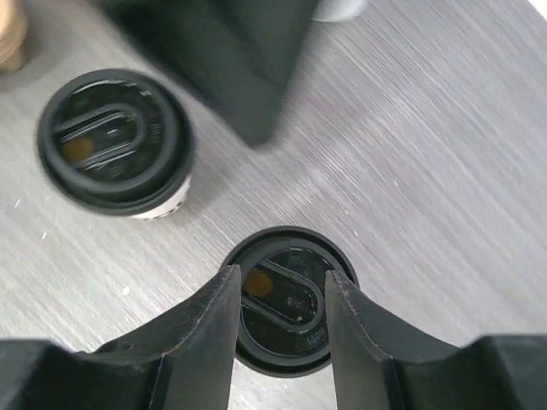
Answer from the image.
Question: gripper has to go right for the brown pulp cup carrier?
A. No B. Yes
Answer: A.

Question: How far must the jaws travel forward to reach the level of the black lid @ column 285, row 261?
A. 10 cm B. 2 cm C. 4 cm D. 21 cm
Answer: C.

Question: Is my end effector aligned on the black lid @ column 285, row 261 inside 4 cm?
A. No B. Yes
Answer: A.

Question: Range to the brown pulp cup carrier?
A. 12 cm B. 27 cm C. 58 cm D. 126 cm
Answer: B.

